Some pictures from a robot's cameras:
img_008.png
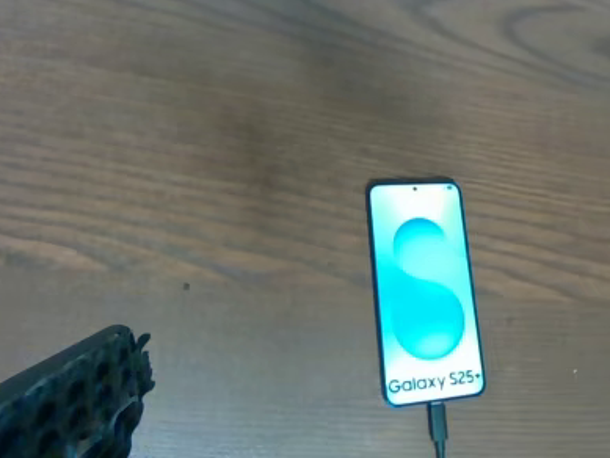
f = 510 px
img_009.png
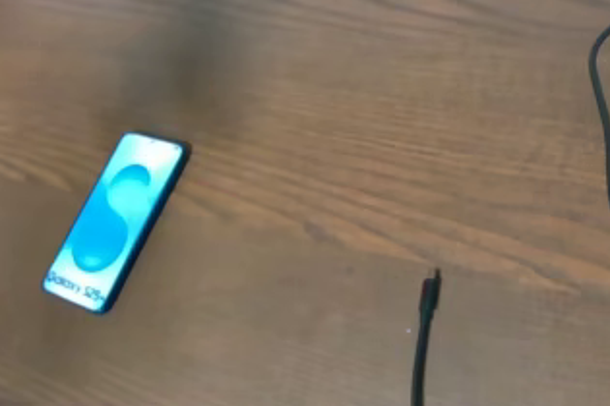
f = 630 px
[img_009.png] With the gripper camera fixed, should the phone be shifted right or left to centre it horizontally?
right

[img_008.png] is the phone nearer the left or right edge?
right

